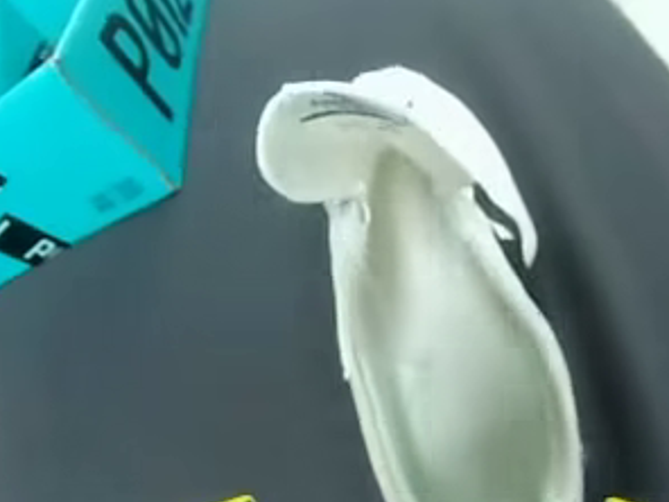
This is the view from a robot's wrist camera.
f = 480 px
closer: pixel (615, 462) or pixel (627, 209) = pixel (615, 462)
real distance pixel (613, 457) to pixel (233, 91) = 39.3 centimeters
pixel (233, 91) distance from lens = 39.8 centimeters
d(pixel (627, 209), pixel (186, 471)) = 32.1 centimeters
